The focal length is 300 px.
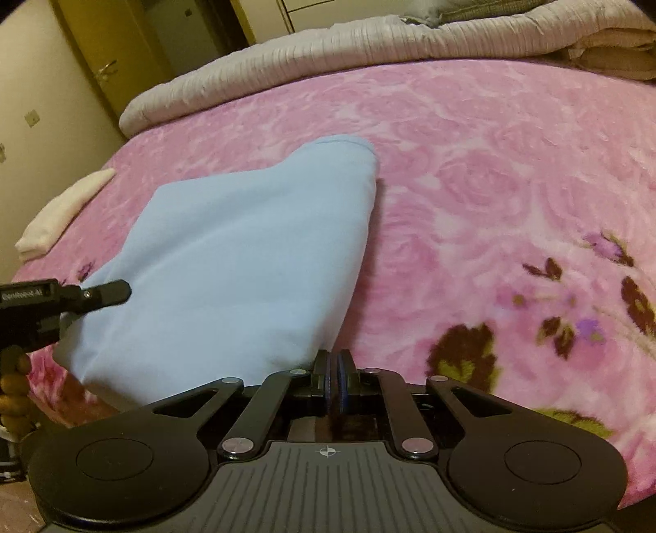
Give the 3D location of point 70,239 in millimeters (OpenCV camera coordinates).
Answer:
(-535, -93, 490)

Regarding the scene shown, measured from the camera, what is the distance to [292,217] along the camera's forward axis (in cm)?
18.8

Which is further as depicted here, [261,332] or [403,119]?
[403,119]

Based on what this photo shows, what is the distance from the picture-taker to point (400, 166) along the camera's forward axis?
289 millimetres

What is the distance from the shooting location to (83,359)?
16.9 cm

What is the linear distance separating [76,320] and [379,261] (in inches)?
9.43

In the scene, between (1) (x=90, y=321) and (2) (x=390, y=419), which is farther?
(1) (x=90, y=321)

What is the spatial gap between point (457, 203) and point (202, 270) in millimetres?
202

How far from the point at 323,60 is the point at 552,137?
0.51 metres

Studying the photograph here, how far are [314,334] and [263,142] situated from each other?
1.240 feet

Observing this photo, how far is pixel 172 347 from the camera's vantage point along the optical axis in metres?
0.15

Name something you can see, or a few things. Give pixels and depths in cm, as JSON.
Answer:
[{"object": "pink blanket", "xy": [492, 184], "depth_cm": 23.7}, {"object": "grey quilt", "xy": [286, 78], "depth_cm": 58.8}]

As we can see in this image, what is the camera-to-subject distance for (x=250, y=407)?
0.07 m

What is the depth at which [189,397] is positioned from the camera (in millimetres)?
77

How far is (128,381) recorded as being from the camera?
13.8cm

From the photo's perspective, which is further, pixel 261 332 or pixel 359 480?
pixel 261 332

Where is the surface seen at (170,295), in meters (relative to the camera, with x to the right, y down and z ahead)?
(-0.091, 0.008, 0.171)

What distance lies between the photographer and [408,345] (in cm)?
16.8
